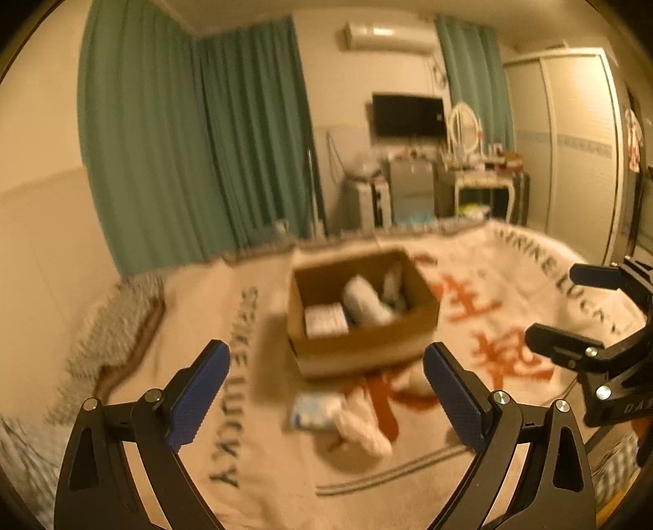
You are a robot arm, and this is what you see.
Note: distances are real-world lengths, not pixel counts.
Operator: How far would I have to move to get from pixel x=300, y=403 to pixel x=492, y=101 in a straight line?
Robot: roughly 303 cm
Operator: Please give distance of pixel x=525, y=179 from pixel x=298, y=167.
Robot: roughly 227 cm
Operator: Which one's further back, pixel x=300, y=403 or pixel x=351, y=173?
Robot: pixel x=351, y=173
Operator: What's the depth of pixel x=511, y=209 in this frame?
Robot: roughly 190 cm
